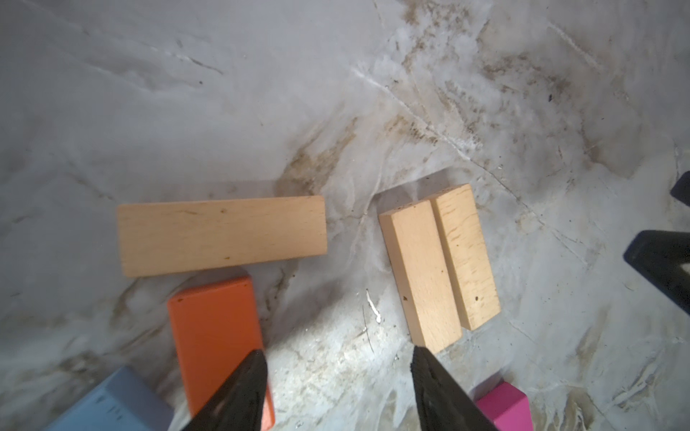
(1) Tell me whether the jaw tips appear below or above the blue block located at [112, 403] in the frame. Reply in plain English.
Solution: The jaw tips appear above the blue block located at [112, 403] in the frame.
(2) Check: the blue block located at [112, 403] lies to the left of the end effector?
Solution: yes
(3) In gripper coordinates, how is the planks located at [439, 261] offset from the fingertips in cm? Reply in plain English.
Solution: You'd move 5 cm to the right, 1 cm up and 5 cm forward.
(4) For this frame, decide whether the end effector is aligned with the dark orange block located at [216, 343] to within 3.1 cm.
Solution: no
